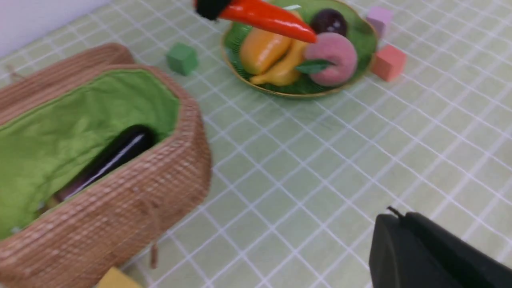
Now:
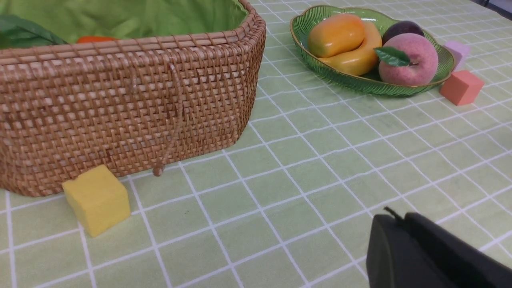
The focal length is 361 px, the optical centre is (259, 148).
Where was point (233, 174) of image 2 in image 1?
[212, 227]
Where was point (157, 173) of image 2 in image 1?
[153, 250]
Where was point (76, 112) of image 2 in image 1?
[78, 247]
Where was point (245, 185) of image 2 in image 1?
[224, 235]
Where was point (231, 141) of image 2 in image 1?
[202, 197]
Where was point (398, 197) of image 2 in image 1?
[346, 204]
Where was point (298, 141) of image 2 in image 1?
[257, 174]
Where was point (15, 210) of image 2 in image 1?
out of view
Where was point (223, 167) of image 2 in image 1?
[203, 223]
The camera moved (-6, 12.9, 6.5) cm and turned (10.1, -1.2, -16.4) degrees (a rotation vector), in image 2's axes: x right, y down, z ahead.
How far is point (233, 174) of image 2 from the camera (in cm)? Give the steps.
Same point in image 1: (212, 227)
Lens distortion: small
With the camera's turn undone = (212, 227) rotated by (-10.1, 1.2, 16.4) degrees = (187, 279)
Parallax in y = 279 - 174 = 105 px
Pixels from centre = 279 - 148 = 131 px
Depth = (focal length * move down - pixels from centre * move ahead) / parallax = (361 * 12.9 - 131 * 6.5) / 105 = (4656.9 - 851.5) / 105 = 3805.4 / 105 = 36.2 cm
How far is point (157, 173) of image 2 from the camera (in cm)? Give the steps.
Same point in image 1: (153, 250)
Lens distortion: small
With the camera's turn undone = (153, 250) rotated by (-10.1, 1.2, 16.4) degrees = (120, 285)
Parallax in y = 285 - 173 = 112 px
Pixels from centre = 285 - 148 = 137 px
Depth = (focal length * move down - pixels from centre * move ahead) / parallax = (361 * 12.9 - 137 * 6.5) / 112 = (4656.9 - 890.5) / 112 = 3766.4 / 112 = 33.6 cm
